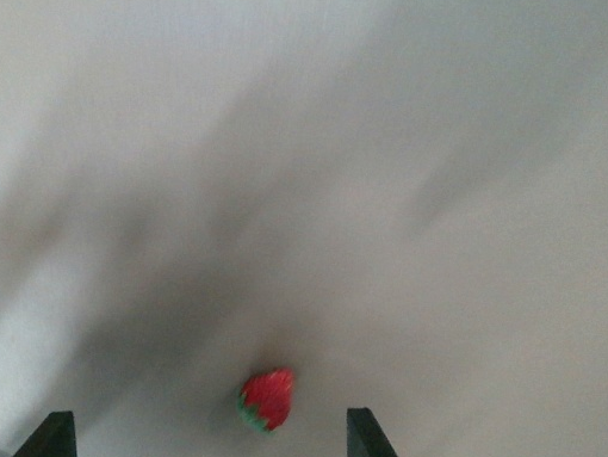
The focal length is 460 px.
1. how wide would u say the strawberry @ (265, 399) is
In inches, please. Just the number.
1.1
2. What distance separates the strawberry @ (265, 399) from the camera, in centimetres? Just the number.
24.4
